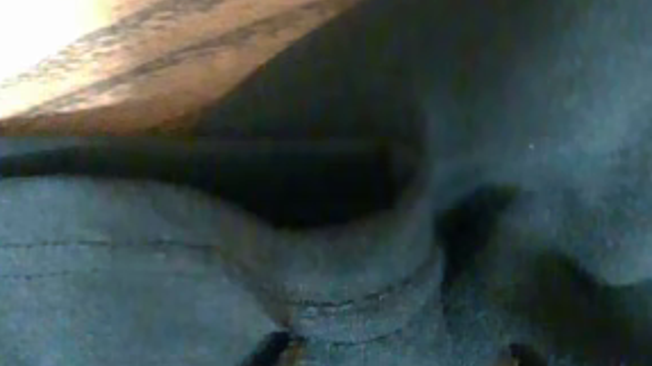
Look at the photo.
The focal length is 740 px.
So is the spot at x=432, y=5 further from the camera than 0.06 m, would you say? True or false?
True.
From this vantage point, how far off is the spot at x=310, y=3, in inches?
4
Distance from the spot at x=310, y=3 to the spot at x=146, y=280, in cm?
6
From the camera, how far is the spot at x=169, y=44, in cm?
11
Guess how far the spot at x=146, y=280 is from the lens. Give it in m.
0.13
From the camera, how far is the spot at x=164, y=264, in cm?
13
